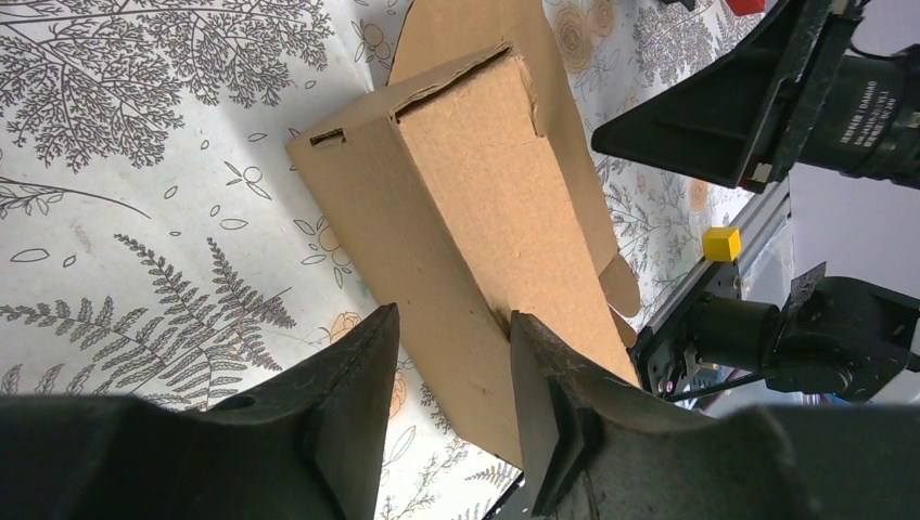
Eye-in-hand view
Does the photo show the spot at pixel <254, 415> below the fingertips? yes
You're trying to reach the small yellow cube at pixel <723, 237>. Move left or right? right
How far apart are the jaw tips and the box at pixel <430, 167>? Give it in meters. 0.050 m
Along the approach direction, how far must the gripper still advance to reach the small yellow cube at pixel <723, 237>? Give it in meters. 0.225 m
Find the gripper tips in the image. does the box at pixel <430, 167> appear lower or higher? higher
